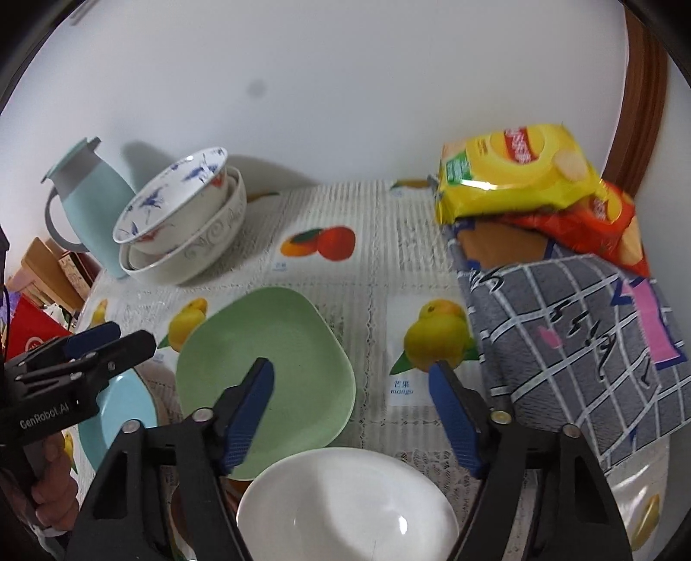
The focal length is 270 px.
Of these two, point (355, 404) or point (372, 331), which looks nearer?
point (355, 404)

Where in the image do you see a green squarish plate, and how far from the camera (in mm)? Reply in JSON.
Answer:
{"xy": [259, 337], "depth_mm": 219}

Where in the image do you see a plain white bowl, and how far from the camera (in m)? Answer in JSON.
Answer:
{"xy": [346, 505], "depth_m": 0.132}

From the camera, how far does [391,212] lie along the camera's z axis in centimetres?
29.9

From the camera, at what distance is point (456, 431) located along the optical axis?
0.078m

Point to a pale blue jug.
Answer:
(91,194)

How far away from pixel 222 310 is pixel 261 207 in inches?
7.47

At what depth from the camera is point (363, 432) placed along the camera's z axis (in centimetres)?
17.5

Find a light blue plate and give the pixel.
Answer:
(125,406)

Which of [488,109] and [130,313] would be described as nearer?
[488,109]

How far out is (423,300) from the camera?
0.223 m

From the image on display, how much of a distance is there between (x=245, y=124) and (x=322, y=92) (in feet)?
0.372

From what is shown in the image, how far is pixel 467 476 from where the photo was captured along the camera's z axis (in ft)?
0.469

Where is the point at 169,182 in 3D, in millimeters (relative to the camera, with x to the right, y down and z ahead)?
(-268, -165, 300)

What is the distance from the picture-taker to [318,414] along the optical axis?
0.186m

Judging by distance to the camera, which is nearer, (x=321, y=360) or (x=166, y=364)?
(x=321, y=360)

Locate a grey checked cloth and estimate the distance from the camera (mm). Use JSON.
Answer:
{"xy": [575, 328], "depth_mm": 150}

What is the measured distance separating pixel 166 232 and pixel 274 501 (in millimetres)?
253

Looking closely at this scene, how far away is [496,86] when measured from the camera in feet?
0.720

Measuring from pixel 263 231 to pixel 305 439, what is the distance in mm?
243

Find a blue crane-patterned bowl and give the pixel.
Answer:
[173, 207]

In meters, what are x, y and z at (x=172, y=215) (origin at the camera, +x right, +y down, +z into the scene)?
(-0.170, -0.075, 0.205)

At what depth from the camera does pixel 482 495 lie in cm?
4.4
